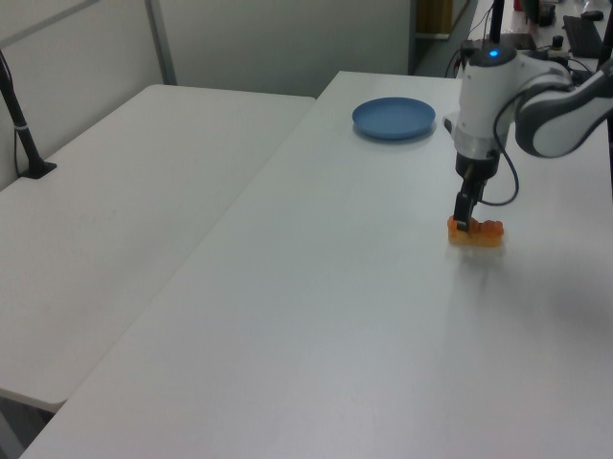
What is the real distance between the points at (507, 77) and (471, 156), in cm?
15.3
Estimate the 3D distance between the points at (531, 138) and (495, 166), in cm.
16.7
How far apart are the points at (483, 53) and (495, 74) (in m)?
0.048
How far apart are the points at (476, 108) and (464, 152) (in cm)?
9.5
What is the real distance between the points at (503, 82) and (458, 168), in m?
0.197
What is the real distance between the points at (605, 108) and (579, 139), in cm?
5.4
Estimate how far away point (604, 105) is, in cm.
83.2
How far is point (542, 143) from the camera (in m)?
0.868
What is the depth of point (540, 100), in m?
0.870
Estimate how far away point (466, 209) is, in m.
1.057
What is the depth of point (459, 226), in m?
1.113
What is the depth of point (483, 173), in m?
1.035
